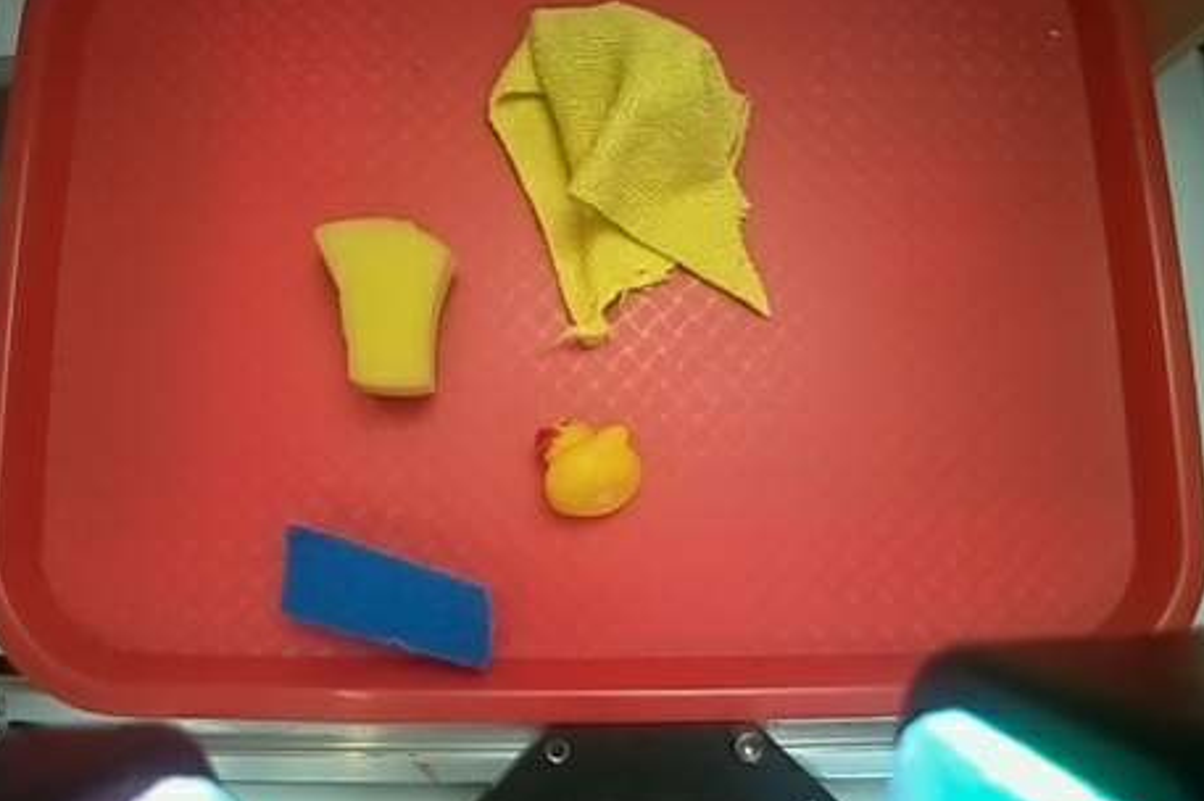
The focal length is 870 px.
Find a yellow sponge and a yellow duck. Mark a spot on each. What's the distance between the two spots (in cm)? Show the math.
Yellow sponge: at (388, 306), depth ≈ 28.3 cm
Yellow duck: at (588, 470), depth ≈ 27.9 cm
Offset across the image ≈ 8.4 cm
Depth offset = 28.3 - 27.9 = 0.4 cm
Straight-line distance = sqrt(offset across the image^2 + depth offset^2) = sqrt(8.4^2 + 0.4^2) = 8.4 cm
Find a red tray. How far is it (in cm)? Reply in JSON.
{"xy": [1094, 306], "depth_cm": 30.6}
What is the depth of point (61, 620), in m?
0.281
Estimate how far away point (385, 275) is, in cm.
28.4
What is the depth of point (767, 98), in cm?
31.2
